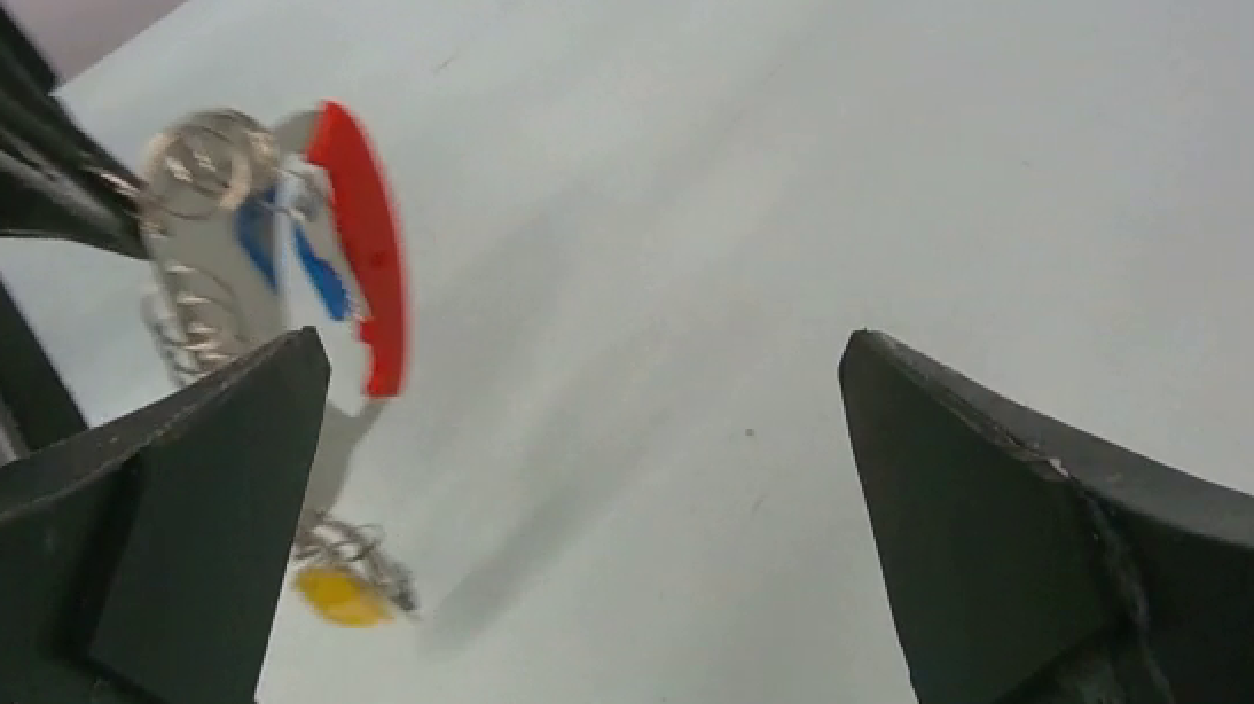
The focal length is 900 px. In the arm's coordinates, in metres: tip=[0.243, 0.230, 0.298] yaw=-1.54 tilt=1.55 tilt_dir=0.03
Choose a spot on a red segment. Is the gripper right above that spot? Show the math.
Red segment: at (342, 152)
Going straight down, the gripper lands at: (720, 699)
Gap right in the picture: about -0.083 m
Gap up in the picture: about 0.107 m
Picture right, in the arm's axes = (cos(yaw), sin(yaw)) = (cos(-1.54), sin(-1.54)) = (0.031, -1.000)
Picture up, in the arm's axes = (-sin(yaw), cos(yaw)) = (1.000, 0.031)
Move = gap right * picture right + gap up * picture up = -0.083 * (0.031, -1.000) + 0.107 * (1.000, 0.031) = (0.104, 0.086) m
Goal = tip + move = (0.243, 0.230) + (0.104, 0.086) = (0.347, 0.316) m
Distance to move = sqrt(0.104^2 + 0.086^2) = 0.135 m
Lined up (within 0.02 m)? 0.135 >= 0.02, so no
